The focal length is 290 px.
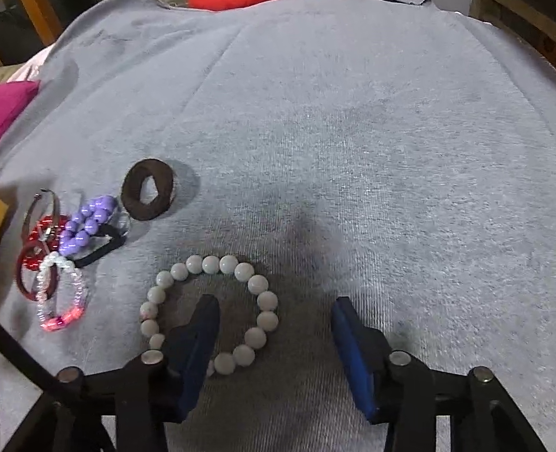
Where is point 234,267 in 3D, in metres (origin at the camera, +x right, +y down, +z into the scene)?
(-0.022, 0.021, 0.145)

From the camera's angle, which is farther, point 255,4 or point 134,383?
point 255,4

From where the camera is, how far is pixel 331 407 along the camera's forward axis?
0.347 feet

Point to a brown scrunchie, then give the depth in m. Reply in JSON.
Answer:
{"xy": [148, 189], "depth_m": 0.190}

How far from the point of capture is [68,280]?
162 millimetres

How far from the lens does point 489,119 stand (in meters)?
0.182

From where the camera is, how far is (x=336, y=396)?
4.26 inches

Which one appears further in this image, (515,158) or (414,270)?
(515,158)

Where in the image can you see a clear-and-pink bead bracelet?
[61, 295]

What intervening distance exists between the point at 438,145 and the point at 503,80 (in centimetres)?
16.0

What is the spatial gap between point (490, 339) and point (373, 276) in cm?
7.1

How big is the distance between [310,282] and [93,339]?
0.129 metres

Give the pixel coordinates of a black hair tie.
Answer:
(102,250)

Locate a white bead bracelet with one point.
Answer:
(268, 301)

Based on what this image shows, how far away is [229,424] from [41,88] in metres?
0.578

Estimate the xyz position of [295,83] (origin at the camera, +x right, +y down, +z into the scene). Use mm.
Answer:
(15, -122, 230)

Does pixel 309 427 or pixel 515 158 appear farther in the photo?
pixel 515 158

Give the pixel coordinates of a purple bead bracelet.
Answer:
(87, 228)

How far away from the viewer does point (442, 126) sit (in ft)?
0.599

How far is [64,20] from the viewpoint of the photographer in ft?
1.872

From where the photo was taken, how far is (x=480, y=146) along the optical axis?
169 millimetres

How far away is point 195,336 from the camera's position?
0.088 meters

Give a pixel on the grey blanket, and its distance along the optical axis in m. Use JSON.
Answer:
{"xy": [363, 157], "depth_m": 0.175}
